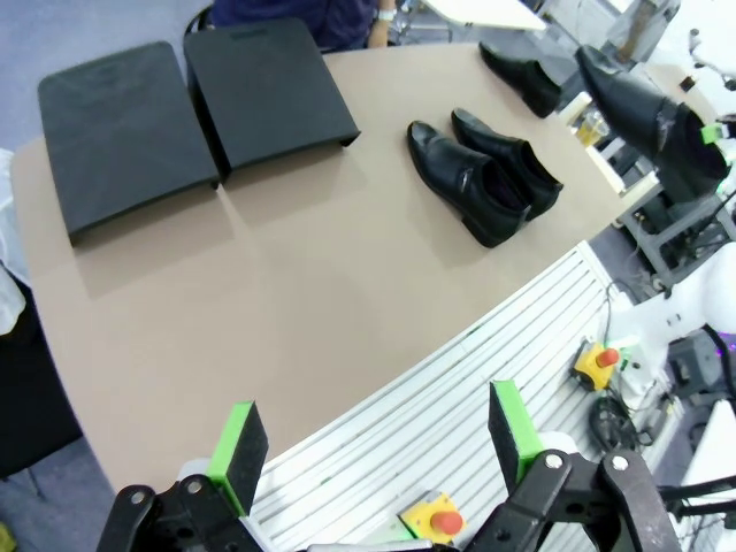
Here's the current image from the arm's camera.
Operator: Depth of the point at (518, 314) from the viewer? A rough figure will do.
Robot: It's 84 centimetres away.
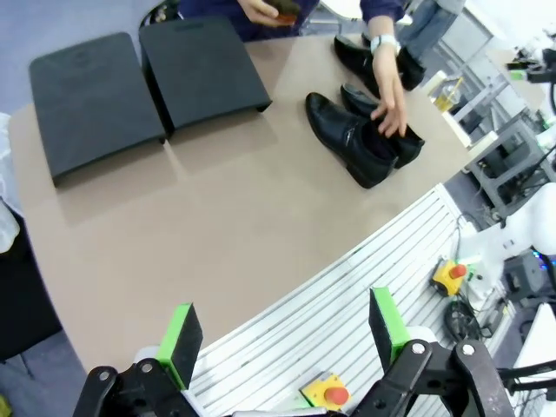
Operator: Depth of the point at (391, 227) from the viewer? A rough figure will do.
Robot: It's 86 centimetres away.
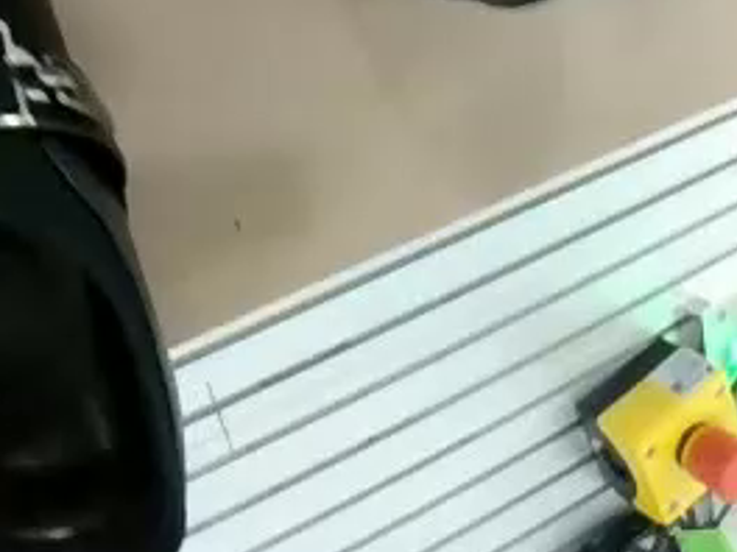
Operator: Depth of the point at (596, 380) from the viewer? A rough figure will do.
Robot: It's 59 centimetres away.
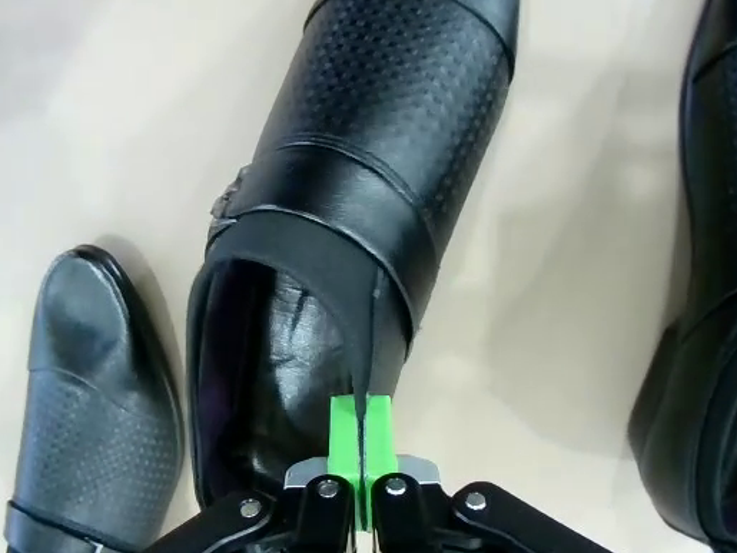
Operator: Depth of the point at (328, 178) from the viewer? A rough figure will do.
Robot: It's 14 centimetres away.
